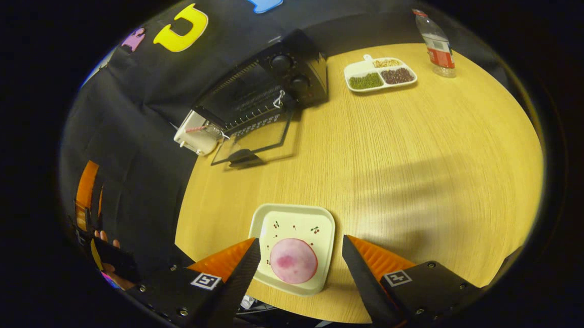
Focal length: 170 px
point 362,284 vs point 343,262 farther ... point 343,262
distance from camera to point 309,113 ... 33.2 centimeters
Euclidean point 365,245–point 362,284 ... 4.2 centimeters
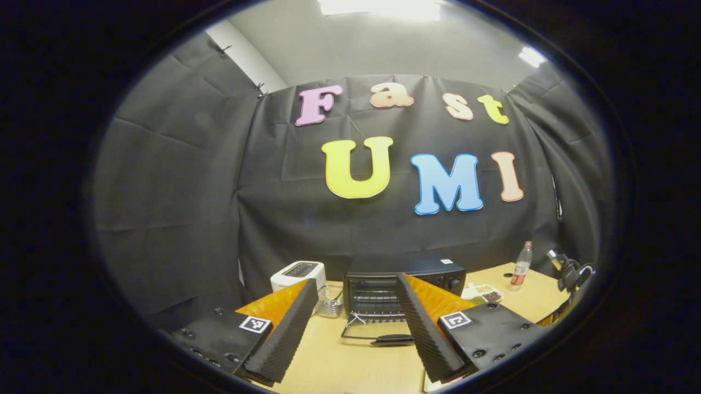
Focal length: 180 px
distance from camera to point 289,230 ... 84.5 centimeters
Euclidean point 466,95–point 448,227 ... 102.2 centimeters
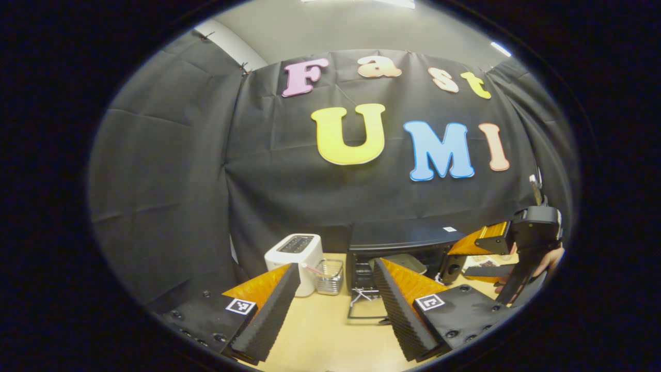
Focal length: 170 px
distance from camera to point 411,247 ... 35.6 centimeters
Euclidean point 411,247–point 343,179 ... 45.5 centimeters
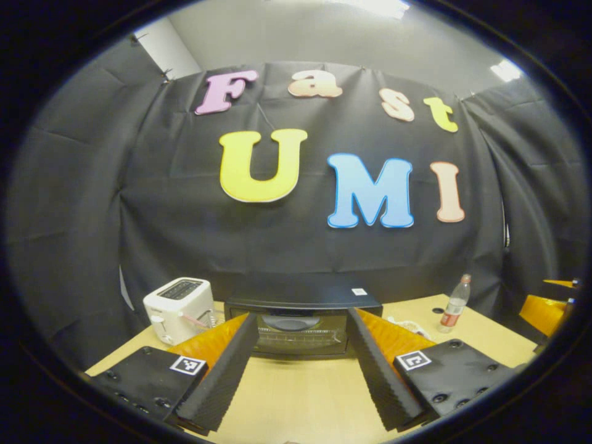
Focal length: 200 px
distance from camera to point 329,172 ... 73.6 centimeters
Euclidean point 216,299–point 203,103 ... 108.2 centimeters
